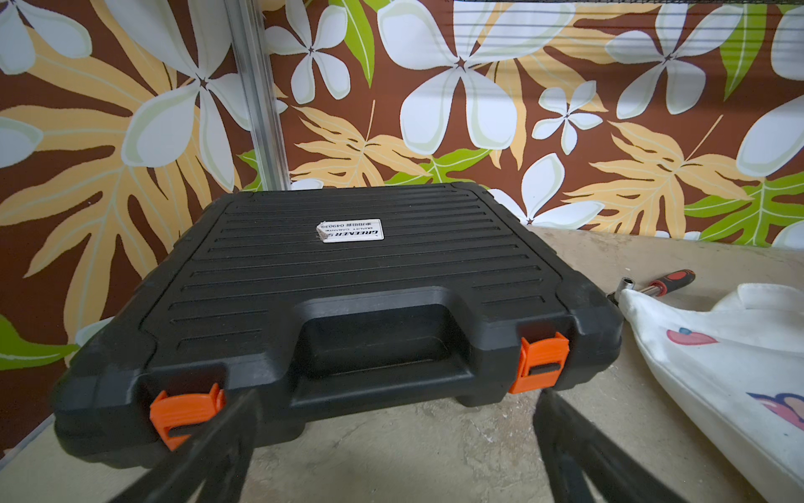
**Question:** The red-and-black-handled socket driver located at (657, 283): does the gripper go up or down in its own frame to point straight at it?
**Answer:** down

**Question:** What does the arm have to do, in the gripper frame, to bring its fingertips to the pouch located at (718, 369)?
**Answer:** right 241 millimeters / down 85 millimeters / forward 87 millimeters

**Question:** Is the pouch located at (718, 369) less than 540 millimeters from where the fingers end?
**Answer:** yes

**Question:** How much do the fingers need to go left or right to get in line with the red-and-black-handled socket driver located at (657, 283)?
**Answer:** right 303 millimeters

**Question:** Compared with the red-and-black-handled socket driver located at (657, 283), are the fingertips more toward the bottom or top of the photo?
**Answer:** bottom

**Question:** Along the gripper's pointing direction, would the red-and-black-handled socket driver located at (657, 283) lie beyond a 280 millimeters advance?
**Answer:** no

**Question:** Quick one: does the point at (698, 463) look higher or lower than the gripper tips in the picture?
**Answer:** lower

